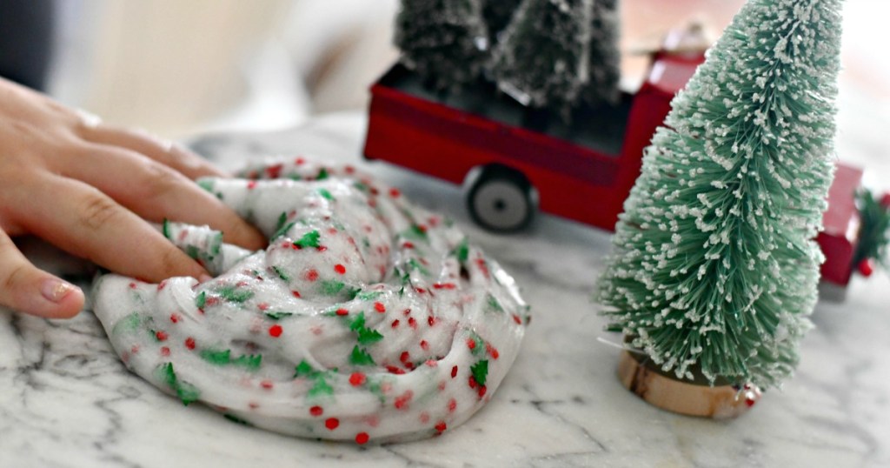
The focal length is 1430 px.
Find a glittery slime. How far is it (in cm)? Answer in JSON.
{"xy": [325, 311], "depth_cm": 46.7}
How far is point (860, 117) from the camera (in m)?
0.80
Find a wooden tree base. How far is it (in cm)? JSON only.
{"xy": [683, 392], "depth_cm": 50.2}
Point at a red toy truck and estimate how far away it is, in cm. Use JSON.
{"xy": [553, 154], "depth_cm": 59.1}
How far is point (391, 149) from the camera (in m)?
0.61
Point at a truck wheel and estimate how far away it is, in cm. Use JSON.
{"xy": [501, 200], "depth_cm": 60.9}
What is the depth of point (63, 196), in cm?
50.0
